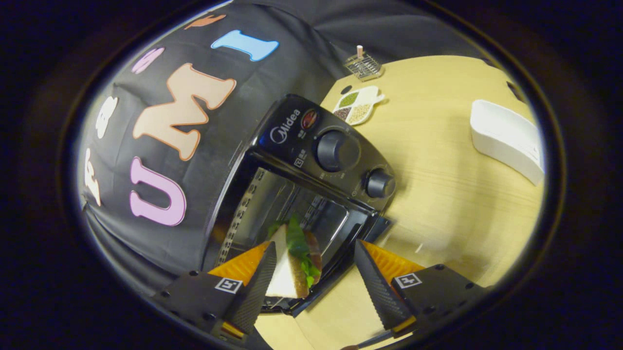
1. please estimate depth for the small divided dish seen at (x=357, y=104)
Approximately 346mm
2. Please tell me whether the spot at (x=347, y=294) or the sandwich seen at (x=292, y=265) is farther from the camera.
The spot at (x=347, y=294)
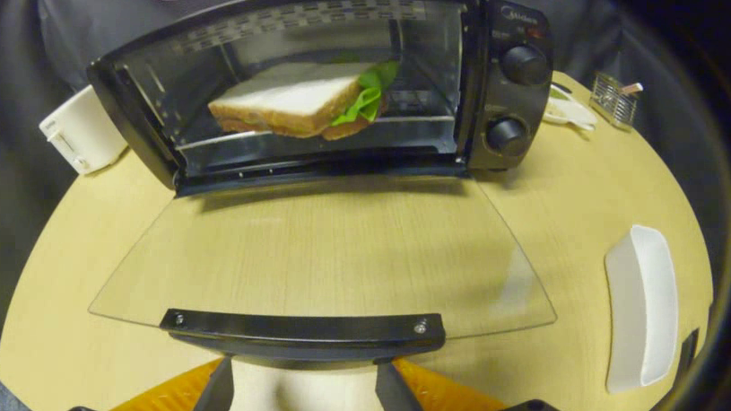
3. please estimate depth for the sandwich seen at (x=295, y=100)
Approximately 160mm
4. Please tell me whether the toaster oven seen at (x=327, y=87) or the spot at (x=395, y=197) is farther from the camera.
The spot at (x=395, y=197)
